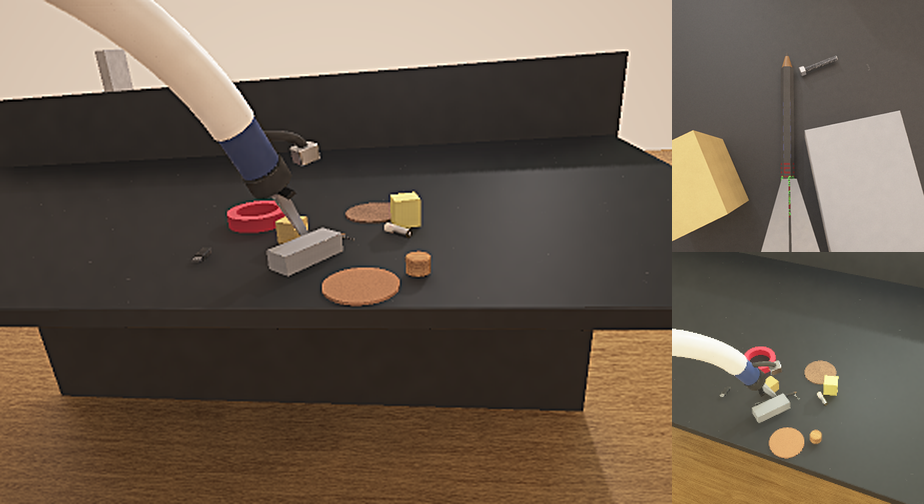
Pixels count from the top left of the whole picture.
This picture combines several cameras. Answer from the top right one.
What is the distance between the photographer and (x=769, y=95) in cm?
13.9

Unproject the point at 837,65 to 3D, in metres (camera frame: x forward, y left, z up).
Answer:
(0.140, -0.022, 0.035)

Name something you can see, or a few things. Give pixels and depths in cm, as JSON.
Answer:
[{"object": "block", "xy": [869, 186], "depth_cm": 10.1}, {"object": "pencil", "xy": [787, 128], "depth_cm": 12.9}, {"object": "bolt", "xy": [817, 65], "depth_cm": 13.7}, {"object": "cube", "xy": [680, 189], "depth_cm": 9.6}]

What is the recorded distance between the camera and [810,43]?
14.3cm

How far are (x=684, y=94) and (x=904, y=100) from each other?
0.124 metres

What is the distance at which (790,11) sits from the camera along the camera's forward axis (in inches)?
5.76

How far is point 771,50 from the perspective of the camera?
14.3 centimetres

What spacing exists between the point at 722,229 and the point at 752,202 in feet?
0.068

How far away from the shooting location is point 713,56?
143mm

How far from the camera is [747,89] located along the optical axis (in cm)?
14.0

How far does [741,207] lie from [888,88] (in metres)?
0.103

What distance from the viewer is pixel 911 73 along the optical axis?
0.454 ft

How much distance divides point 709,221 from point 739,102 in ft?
0.220

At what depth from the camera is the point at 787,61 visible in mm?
135

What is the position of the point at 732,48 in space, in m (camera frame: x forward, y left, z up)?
(0.144, 0.038, 0.046)
